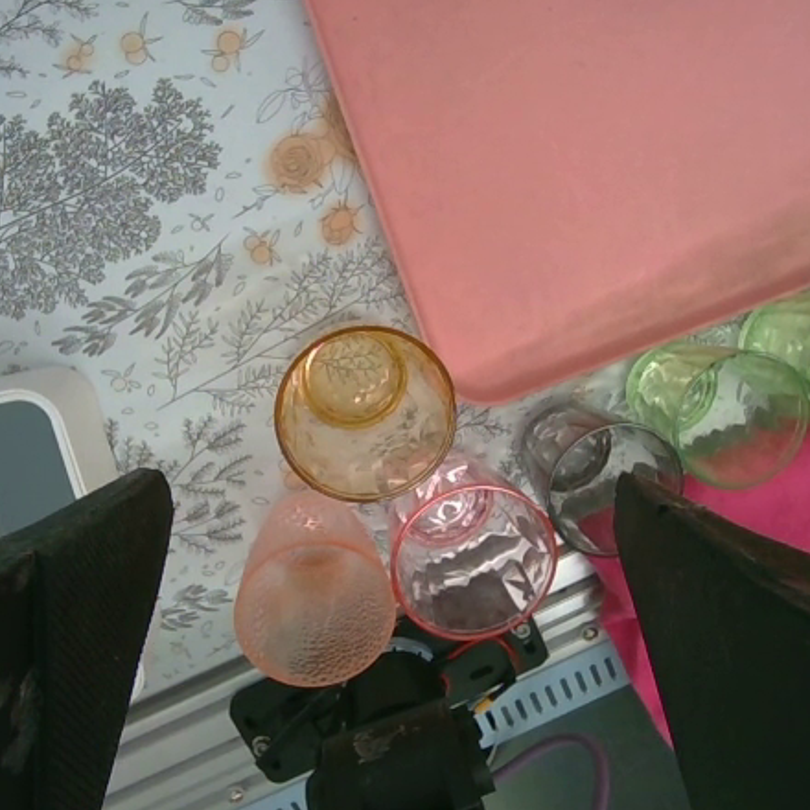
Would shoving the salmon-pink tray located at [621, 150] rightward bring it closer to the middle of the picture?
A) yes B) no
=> B) no
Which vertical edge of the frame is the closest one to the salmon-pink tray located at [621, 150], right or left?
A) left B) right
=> B) right
